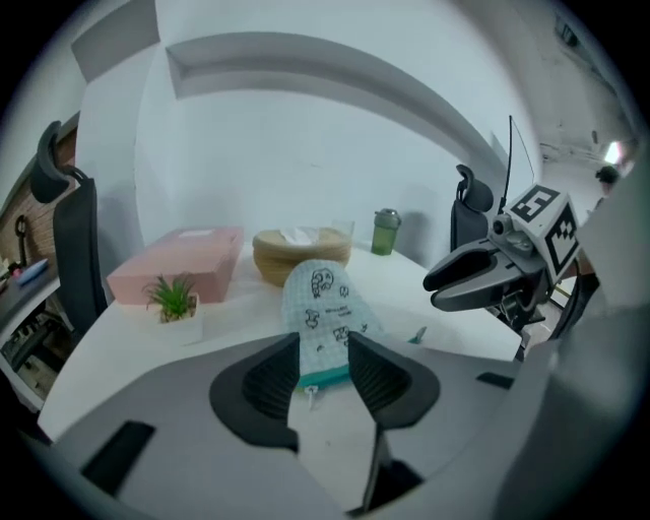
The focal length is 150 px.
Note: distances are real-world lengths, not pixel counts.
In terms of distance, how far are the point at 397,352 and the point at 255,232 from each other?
62.2cm

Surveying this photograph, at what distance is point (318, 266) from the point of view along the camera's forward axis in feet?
0.771

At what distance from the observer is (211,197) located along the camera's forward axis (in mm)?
481

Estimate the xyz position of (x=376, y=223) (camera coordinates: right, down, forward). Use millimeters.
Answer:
(176, -112, 484)

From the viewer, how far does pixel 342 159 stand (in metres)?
0.554

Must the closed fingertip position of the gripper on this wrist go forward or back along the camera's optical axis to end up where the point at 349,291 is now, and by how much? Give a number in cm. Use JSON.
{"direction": "forward", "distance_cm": 13.4}

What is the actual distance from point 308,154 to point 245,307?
557mm

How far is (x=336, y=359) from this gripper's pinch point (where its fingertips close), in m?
0.074

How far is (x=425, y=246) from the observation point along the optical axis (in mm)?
888

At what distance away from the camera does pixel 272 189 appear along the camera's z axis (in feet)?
1.761

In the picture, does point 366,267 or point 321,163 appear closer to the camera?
point 366,267

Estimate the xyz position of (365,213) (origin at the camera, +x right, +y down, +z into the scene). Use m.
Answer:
(0.196, -0.205, 0.681)

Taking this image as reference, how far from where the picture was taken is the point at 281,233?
341 mm

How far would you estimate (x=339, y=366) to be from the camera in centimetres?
14.3

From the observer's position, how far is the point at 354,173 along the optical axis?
590 millimetres

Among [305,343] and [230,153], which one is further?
[230,153]

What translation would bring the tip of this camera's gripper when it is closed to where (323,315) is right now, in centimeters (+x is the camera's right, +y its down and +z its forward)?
(-0.7, 2.3, 8.6)

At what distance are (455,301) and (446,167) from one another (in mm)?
986

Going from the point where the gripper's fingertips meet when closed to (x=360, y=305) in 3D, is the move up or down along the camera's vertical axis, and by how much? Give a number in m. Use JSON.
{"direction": "down", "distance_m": 0.025}

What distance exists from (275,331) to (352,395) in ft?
0.413

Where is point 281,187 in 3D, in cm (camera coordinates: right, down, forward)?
(-15.7, -26.9, 54.3)

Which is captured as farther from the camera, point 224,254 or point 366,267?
point 366,267

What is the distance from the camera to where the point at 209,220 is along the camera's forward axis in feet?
1.681

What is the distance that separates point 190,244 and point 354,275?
399 mm

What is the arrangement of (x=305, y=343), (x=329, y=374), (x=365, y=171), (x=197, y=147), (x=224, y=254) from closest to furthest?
(x=329, y=374) < (x=305, y=343) < (x=224, y=254) < (x=197, y=147) < (x=365, y=171)

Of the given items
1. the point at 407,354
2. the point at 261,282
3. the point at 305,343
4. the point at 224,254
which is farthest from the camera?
the point at 261,282

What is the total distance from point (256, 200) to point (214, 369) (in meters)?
0.594
